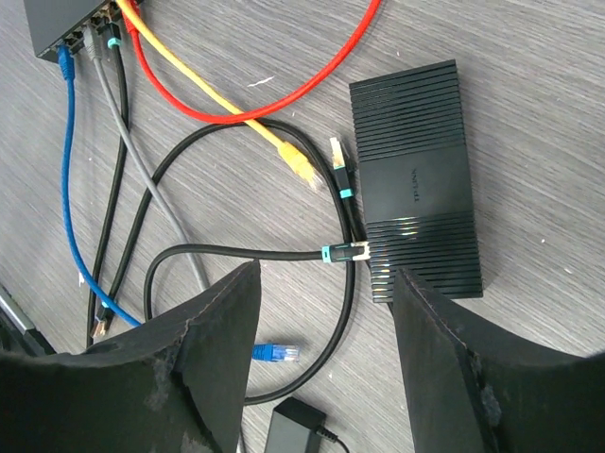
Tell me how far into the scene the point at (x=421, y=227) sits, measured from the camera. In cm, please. 23.9 cm
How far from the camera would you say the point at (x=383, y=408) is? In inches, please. 11.2 in
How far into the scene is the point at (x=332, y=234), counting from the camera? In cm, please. 30.2 cm
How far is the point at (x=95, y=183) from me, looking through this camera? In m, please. 0.436 m
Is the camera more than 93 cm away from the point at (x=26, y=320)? no
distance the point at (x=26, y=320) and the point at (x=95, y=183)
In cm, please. 21.0 cm
